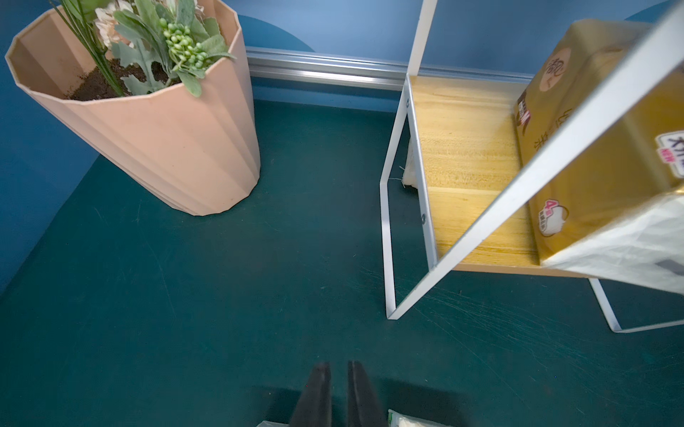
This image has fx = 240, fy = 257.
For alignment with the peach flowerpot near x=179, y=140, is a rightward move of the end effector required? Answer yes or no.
No
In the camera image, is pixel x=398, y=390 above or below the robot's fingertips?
Below
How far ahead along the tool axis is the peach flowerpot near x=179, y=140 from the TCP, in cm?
17 centimetres
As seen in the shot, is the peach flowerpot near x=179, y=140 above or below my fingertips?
Above
